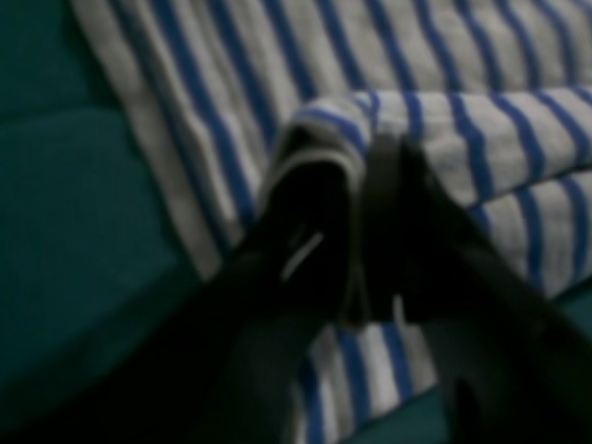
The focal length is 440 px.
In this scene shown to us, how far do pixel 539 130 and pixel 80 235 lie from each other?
14.9 centimetres

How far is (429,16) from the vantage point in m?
0.150

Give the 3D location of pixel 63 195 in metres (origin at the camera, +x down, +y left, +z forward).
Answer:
(-0.008, 0.064, 0.137)

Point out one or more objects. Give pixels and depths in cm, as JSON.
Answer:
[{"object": "striped cloth", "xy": [498, 29], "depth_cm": 15.3}]

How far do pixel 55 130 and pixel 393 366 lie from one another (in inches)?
4.92

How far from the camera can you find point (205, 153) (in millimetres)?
139

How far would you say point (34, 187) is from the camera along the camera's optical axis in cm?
13.6

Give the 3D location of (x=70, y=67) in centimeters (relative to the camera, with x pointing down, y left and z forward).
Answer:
(-4.4, 6.3, 13.8)

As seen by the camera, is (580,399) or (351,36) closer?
(580,399)

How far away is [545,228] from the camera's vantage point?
0.141m

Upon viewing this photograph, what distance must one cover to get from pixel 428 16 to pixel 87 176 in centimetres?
12.3

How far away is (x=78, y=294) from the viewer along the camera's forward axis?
138 millimetres

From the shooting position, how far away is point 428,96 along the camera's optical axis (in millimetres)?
146

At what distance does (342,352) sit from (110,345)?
0.068 metres

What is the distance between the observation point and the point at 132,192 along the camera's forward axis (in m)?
0.140

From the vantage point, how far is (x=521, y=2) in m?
0.154

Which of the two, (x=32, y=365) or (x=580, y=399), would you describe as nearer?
(x=580, y=399)
